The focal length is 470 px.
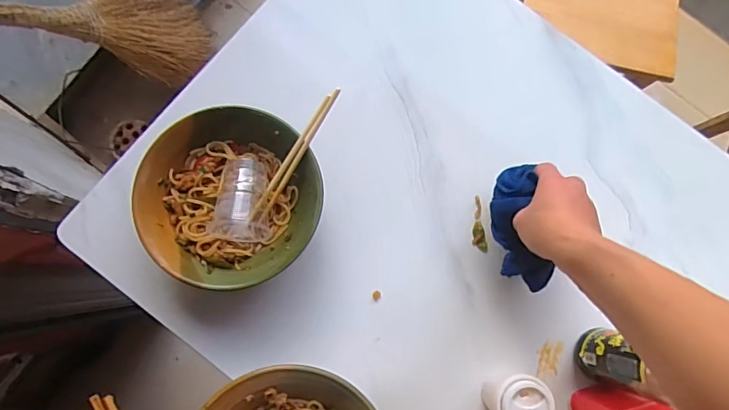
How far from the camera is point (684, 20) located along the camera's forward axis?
1.414m

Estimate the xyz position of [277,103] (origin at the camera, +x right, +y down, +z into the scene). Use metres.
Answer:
(-0.113, -0.132, 0.611)

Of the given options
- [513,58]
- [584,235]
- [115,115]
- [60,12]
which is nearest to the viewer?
[584,235]

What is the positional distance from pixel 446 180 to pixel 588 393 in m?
0.289

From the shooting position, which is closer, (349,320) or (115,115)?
(349,320)

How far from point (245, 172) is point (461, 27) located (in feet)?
1.111

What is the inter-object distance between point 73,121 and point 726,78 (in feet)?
5.821

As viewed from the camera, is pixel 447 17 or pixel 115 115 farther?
pixel 115 115

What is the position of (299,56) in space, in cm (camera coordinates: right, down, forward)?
(-8.5, -19.3, 61.2)

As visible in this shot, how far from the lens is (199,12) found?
1.267 m

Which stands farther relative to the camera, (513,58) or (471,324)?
(513,58)

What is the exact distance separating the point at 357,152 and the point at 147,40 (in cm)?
70.2

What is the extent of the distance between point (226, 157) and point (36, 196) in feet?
0.899

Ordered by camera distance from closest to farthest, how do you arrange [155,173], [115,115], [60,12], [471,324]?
[155,173] < [471,324] < [60,12] < [115,115]

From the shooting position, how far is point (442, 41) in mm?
608

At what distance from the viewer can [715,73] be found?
1373mm

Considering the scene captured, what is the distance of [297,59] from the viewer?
612mm

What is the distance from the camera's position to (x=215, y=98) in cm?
59.4

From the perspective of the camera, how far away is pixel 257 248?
516 mm

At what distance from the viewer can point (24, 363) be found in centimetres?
95.2

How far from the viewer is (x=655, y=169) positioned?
1.975 ft

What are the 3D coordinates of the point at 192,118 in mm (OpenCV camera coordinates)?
(-186, -94, 507)

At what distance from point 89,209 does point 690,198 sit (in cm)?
74.2
